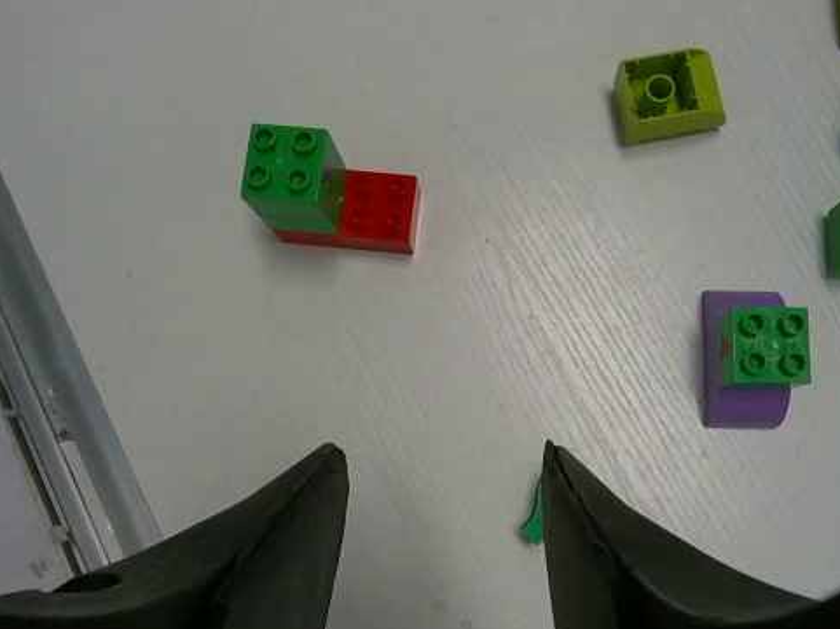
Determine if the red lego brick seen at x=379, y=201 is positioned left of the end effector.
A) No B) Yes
B) Yes
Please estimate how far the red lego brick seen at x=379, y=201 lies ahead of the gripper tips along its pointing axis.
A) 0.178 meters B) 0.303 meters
A) 0.178 meters
